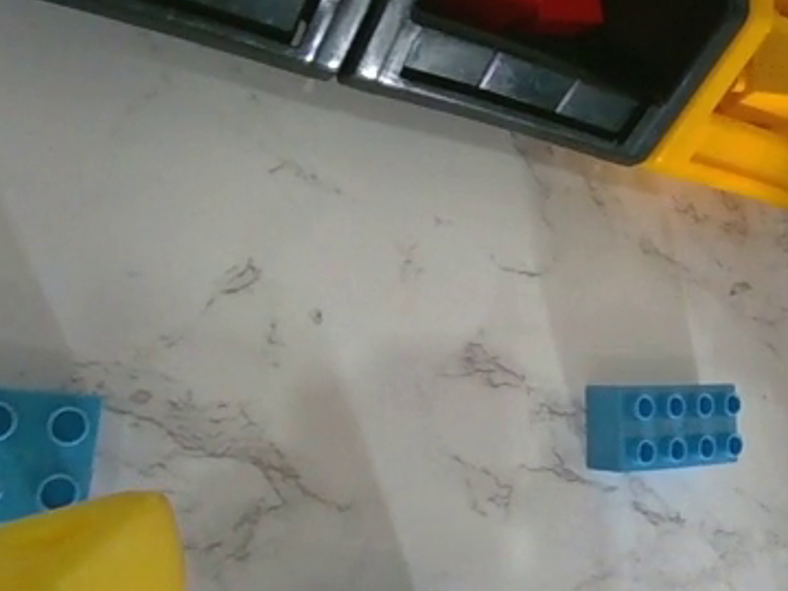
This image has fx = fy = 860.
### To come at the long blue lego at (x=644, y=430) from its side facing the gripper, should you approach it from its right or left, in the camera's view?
Left

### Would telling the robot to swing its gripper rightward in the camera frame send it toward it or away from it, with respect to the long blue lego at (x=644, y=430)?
Toward it

